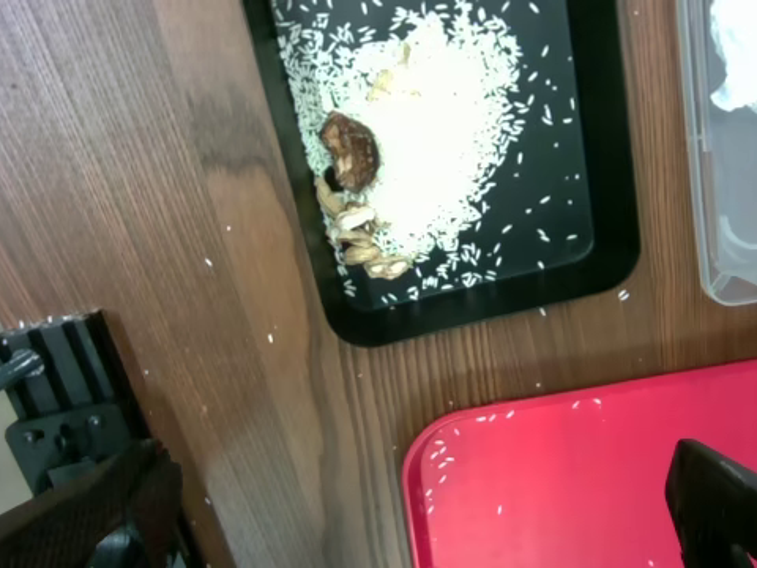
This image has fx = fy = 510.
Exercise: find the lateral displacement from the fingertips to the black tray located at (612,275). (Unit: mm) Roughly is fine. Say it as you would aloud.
One hundred twenty-two millimetres to the right.
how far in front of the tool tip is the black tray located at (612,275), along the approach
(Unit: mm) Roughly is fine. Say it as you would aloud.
Two hundred twenty-eight millimetres.
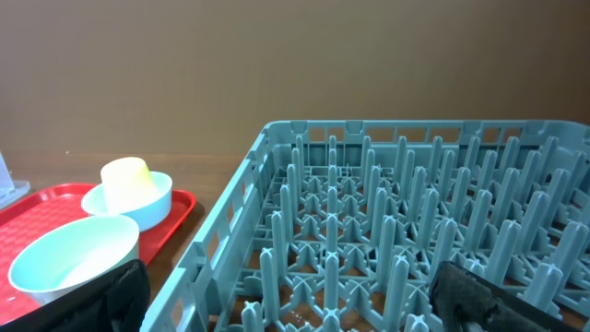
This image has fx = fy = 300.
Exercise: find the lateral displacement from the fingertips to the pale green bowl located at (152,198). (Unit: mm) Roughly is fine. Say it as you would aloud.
One hundred ninety-six millimetres to the left.
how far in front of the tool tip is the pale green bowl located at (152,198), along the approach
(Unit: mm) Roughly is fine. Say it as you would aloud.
Two hundred eighty-four millimetres.
